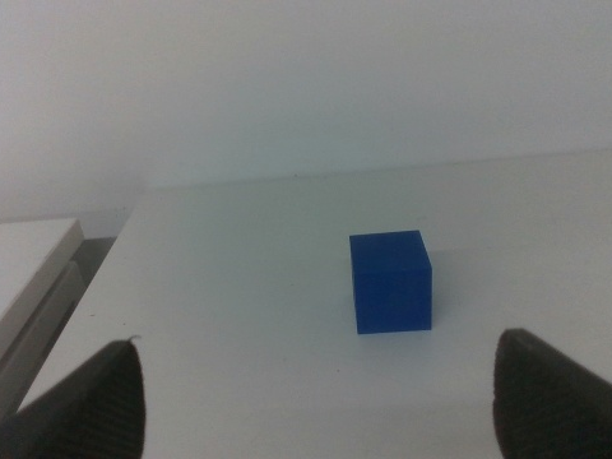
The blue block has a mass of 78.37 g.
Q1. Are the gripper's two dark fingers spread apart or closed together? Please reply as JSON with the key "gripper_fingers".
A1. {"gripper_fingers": "spread apart"}

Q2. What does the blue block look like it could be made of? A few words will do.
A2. Possibly painted wood or plastic

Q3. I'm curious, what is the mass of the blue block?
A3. The blue block has a mass of 78.37 g.

Q4. Compute the depth of the blue cube near [390, 281] in camera coordinates. A rough figure will do.
A4. 15 in

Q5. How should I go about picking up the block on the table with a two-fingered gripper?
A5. Center the gripper over the block, then close the fingers gently on two opposite sides and lift straight up.

